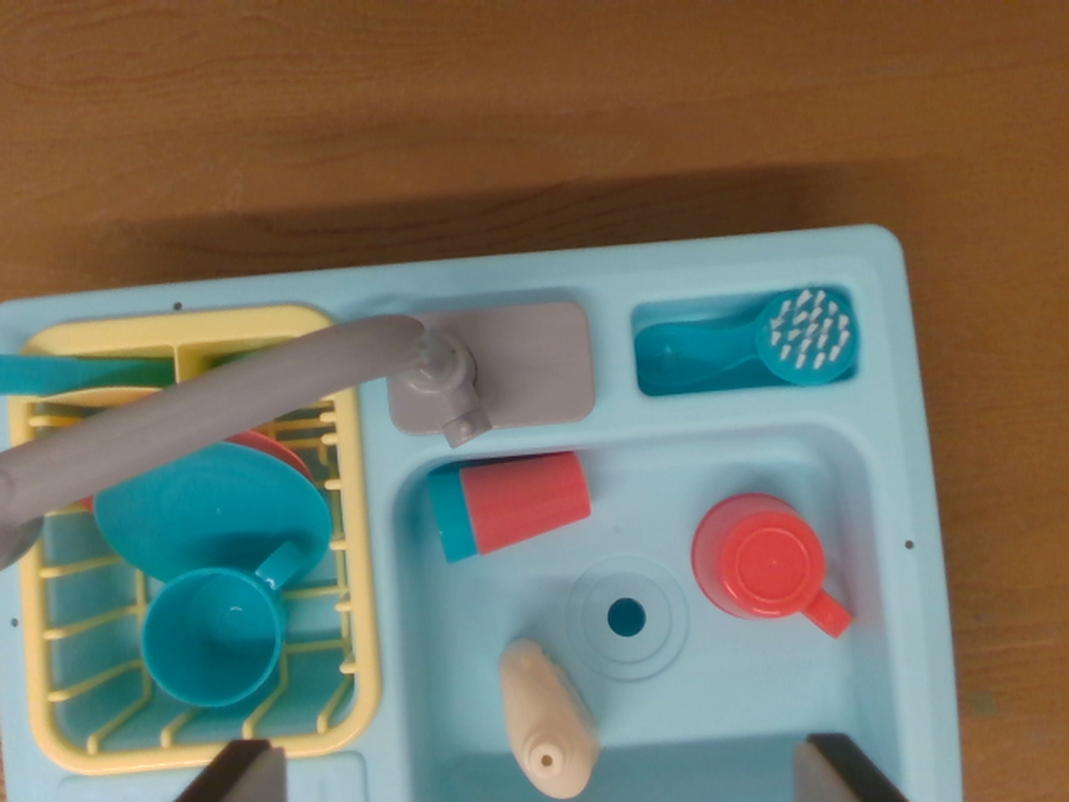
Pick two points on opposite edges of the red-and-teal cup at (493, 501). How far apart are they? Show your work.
Real size ~ 6.9 cm
Edges: (436, 517), (585, 478)
Size in pixels = sqrt((585 - 436)**2 + (517 - 478)**2) = 154 px
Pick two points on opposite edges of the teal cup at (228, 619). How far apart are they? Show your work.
Real size ~ 6.1 cm
Edges: (213, 569), (251, 695)
Size in pixels = sqrt((251 - 213)**2 + (695 - 569)**2) = 132 px
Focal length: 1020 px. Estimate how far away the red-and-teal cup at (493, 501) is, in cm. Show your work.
Depth = focal length * real size / size in pixels = 1020 * 6.9 / 154 = 45.7 cm
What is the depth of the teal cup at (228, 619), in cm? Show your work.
Depth = focal length * real size / size in pixels = 1020 * 6.1 / 132 = 47.1 cm
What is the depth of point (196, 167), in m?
0.542
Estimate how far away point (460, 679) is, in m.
0.482
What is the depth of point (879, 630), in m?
0.434
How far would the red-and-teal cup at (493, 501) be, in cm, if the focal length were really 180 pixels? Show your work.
Depth = focal length * real size / size in pixels = 180 * 6.9 / 154 = 8.1 cm
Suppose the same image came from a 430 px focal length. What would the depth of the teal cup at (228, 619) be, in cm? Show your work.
Depth = focal length * real size / size in pixels = 430 * 6.1 / 132 = 19.9 cm
